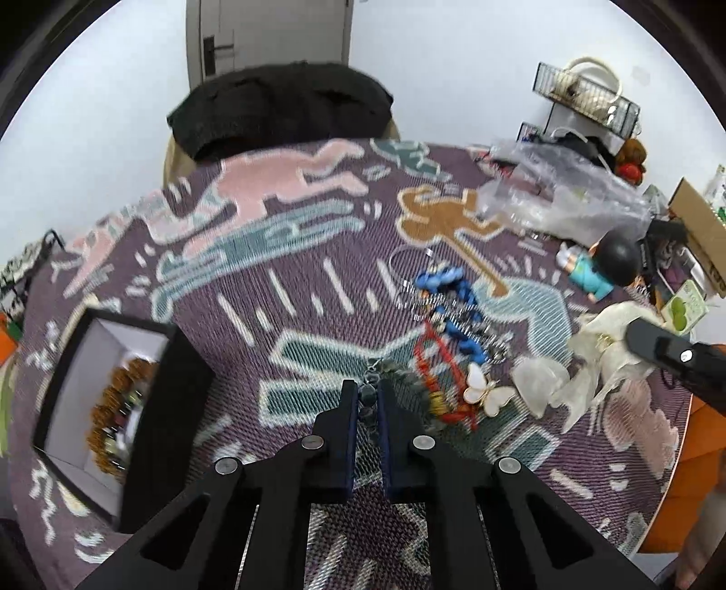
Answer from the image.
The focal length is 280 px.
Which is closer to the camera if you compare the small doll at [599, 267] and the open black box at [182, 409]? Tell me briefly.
The open black box, I think.

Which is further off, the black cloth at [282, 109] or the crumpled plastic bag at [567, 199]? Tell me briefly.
The black cloth, it's more distant.

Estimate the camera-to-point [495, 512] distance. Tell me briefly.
Its depth is about 0.06 meters.

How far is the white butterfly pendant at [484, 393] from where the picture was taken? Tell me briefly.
I'd estimate 0.17 meters.

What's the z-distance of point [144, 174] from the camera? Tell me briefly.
0.98 meters or so.

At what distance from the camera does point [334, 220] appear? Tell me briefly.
0.28 meters, roughly.

